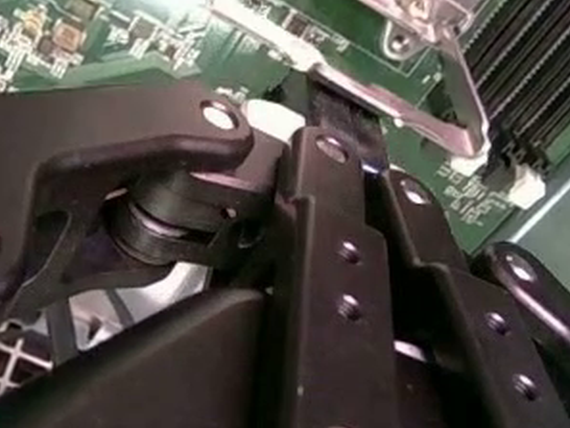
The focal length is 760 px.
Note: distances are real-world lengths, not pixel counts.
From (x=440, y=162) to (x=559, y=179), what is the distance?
35 millimetres

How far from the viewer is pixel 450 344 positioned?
0.097 metres

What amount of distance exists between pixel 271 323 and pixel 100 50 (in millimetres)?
139

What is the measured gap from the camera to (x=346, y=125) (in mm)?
148

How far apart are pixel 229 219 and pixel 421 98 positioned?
0.111 meters

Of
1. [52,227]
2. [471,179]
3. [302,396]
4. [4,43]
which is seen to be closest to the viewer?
[302,396]

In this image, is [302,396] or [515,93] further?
[515,93]

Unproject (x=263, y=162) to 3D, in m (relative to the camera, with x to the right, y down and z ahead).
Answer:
(-0.004, -0.009, 0.125)

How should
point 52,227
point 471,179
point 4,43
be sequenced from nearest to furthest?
point 52,227 → point 4,43 → point 471,179

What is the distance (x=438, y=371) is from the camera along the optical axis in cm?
9.7

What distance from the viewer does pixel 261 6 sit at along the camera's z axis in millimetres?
197

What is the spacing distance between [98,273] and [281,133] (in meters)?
0.044

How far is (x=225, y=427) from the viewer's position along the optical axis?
74 mm

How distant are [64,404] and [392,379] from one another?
33 millimetres

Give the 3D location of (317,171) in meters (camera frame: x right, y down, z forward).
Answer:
(0.005, -0.007, 0.117)

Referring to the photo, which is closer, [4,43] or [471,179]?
[4,43]

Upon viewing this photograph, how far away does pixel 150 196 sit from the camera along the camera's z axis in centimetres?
11.2

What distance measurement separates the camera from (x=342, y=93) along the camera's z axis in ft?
0.518

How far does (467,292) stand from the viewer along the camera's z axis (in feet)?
0.342

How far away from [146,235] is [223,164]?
0.016 m

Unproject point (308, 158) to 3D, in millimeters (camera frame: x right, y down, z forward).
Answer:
(4, -9, 120)

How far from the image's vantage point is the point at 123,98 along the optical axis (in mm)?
108

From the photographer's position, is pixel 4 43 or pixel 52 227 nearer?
pixel 52 227
